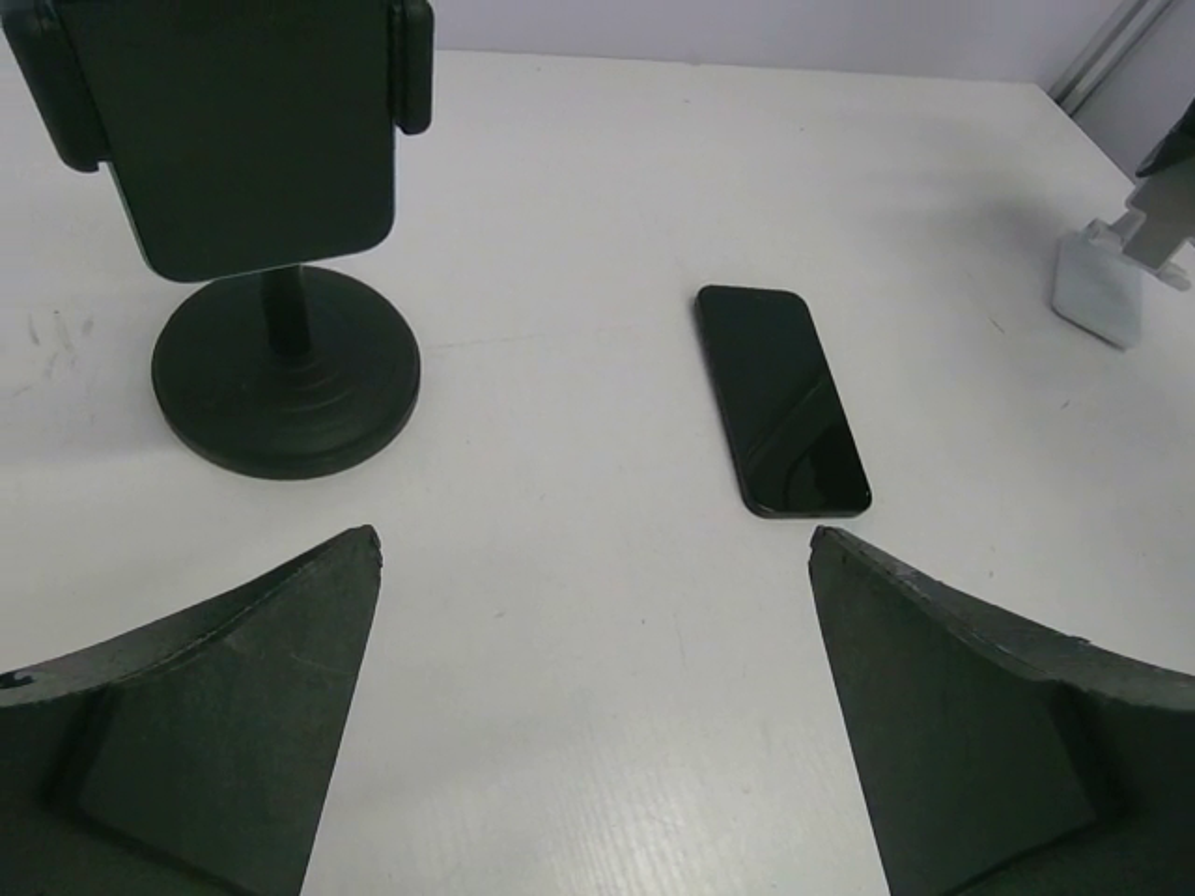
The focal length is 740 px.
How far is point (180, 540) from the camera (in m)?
0.281
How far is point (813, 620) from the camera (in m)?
0.334
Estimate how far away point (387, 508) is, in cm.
31.0
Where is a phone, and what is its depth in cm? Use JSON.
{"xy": [794, 452], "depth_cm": 37.6}
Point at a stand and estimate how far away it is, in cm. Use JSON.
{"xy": [288, 364], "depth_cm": 31.1}
